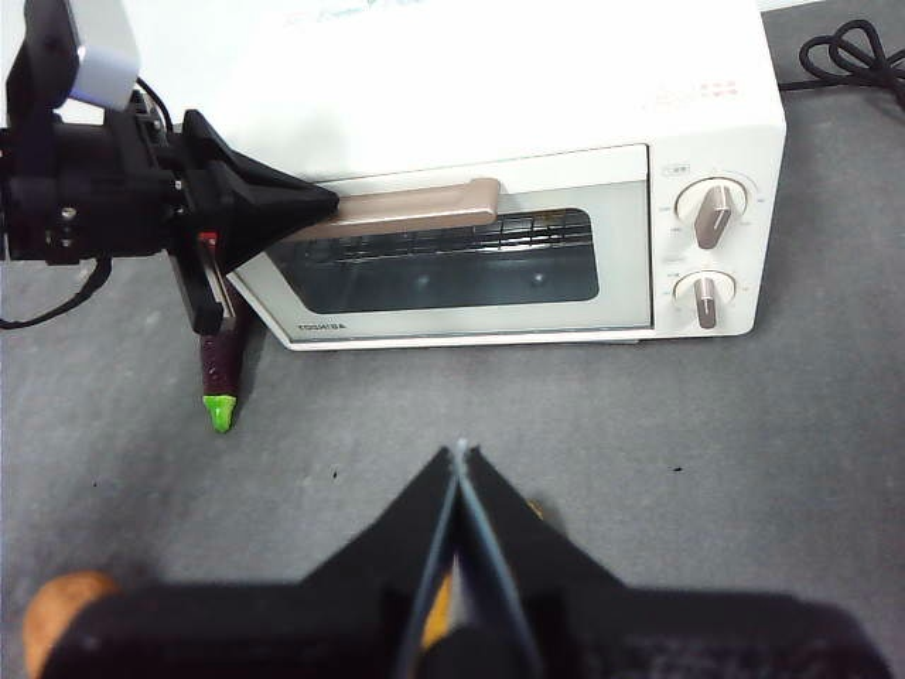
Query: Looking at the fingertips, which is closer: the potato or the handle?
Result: handle
